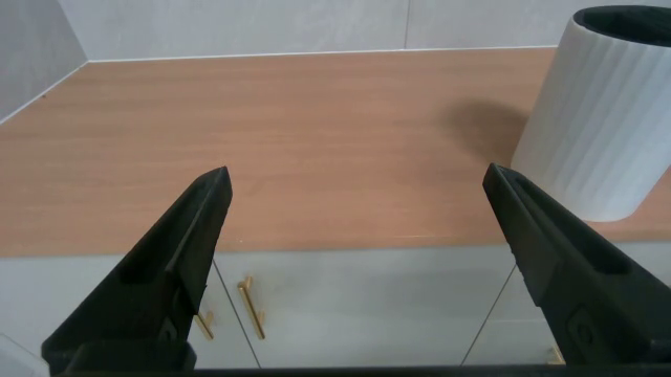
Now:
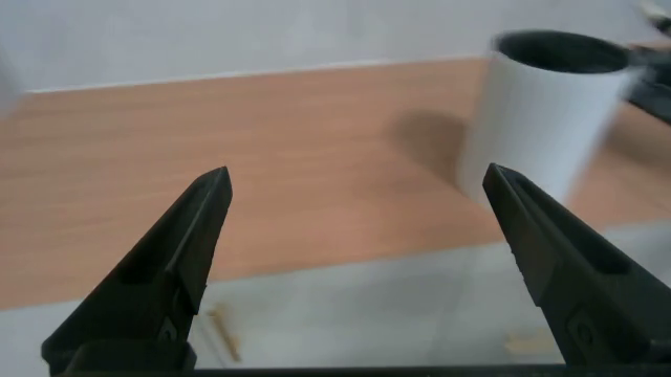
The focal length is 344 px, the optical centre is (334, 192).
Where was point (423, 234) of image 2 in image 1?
[468, 225]
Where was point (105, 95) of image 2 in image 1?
[159, 67]
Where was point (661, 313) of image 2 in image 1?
on the gripper
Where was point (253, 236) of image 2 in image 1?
[287, 210]
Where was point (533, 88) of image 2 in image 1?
[619, 64]
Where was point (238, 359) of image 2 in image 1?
[263, 336]
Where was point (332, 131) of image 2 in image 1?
[379, 113]
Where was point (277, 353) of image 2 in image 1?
[301, 336]
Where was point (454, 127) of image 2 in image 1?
[512, 118]
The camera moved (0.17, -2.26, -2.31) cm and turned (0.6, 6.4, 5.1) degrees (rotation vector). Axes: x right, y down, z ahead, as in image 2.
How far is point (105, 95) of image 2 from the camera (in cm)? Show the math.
In image 1: (159, 67)
Lens distortion: small
Without the rotation = (159, 67) rotated by (-0.6, -6.4, -5.1) degrees = (97, 81)
Parallax in y = 81 - 95 = -14 px
Pixels from centre = 81 - 192 = -111 px
Depth = (focal length * move down - pixels from centre * move ahead) / parallax = (344 * (-2.26) - (-111) * (-2.31)) / (-14) = (-777.44 - 256.41) / (-14) = -1033.85 / (-14) = 73.8 cm
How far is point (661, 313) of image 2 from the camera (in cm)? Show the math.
In image 1: it moves with the camera, so can't triangulate
Estimated depth ~ 6.8 cm
